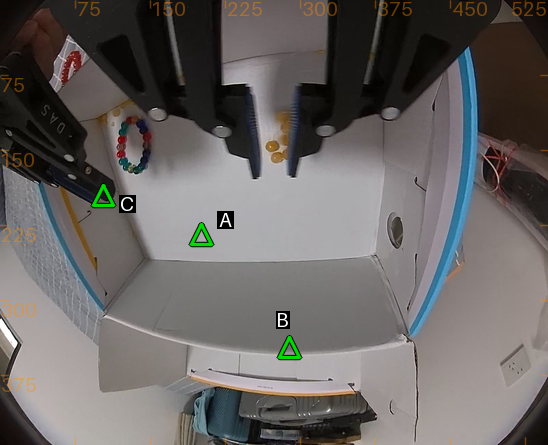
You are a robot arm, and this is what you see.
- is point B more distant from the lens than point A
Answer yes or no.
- no
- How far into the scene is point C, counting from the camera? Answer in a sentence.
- Point C appears at a camera distance of 12.4 cm.
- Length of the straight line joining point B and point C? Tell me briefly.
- Straight-line distance, point B to point C: 19.1 cm.
